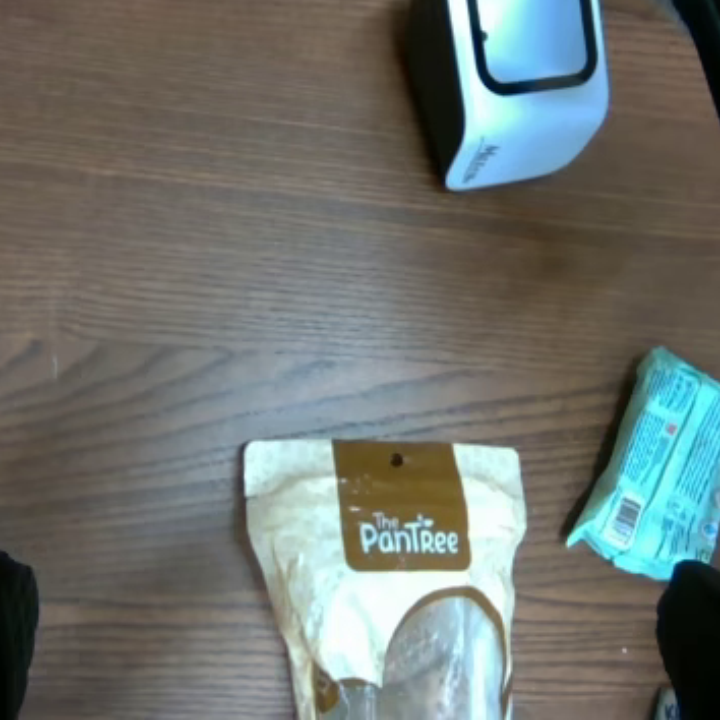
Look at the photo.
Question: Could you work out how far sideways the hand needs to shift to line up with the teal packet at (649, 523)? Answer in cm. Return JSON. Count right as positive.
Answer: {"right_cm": 16.8}

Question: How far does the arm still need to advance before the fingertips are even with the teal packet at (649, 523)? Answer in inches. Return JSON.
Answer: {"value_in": 8.3}

